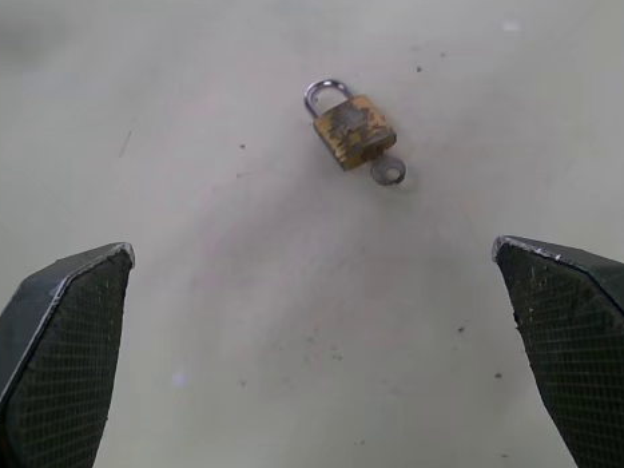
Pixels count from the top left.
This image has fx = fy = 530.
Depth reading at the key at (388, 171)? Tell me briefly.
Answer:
174 mm.
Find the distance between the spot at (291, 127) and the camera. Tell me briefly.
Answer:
Roughly 188 mm from the viewpoint.
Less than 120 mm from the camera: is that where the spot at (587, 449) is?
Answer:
yes
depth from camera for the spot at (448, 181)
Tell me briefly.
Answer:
The camera is 169 mm from the spot at (448, 181).
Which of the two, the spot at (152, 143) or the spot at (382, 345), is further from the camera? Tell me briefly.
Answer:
The spot at (152, 143) is the farther one.
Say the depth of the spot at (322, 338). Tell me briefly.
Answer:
149 mm or so.
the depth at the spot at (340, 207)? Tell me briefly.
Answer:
It's about 171 mm away.
